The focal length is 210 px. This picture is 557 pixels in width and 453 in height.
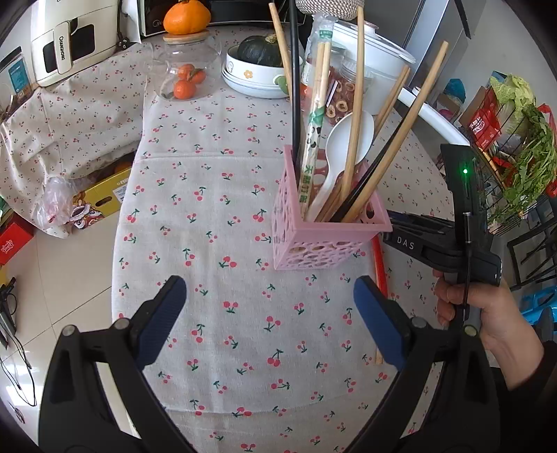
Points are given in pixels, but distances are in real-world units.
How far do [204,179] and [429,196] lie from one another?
1.264ft

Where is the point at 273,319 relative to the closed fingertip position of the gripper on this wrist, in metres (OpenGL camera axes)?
(0.005, -0.061, -0.058)

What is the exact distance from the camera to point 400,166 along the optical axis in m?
0.339

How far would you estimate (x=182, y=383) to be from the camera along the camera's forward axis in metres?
0.141

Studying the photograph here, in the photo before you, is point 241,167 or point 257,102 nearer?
point 241,167

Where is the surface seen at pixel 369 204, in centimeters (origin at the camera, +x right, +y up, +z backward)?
(8.3, 1.2, -16.3)

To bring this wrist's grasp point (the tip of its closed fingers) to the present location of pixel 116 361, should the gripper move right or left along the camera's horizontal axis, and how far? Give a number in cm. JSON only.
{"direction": "left", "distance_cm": 4.9}

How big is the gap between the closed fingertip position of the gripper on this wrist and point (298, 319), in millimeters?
92

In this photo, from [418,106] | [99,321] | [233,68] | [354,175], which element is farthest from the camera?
[99,321]

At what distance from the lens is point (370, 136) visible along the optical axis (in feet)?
0.484

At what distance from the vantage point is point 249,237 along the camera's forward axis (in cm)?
22.8

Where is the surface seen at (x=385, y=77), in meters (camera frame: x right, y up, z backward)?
(0.219, 0.266, -0.292)

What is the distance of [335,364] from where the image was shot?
0.557 feet

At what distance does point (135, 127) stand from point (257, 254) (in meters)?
0.478

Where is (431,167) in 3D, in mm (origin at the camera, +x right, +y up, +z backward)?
(362, 116, -366)

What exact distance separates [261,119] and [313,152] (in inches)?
8.57

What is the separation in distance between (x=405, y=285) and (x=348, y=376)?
0.436 ft

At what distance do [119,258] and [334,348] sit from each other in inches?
9.60

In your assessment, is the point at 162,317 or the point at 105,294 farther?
the point at 105,294

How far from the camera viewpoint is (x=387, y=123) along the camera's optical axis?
1.343 ft

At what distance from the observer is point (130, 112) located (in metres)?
0.401

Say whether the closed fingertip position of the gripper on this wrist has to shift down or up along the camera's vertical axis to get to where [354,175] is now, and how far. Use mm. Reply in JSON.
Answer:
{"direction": "up", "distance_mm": 73}

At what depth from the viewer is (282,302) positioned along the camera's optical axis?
0.650 ft

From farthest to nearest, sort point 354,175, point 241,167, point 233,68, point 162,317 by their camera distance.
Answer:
point 233,68, point 241,167, point 354,175, point 162,317

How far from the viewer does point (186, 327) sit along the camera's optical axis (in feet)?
0.560

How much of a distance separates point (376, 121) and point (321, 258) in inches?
5.26

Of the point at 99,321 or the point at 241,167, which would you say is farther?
the point at 99,321
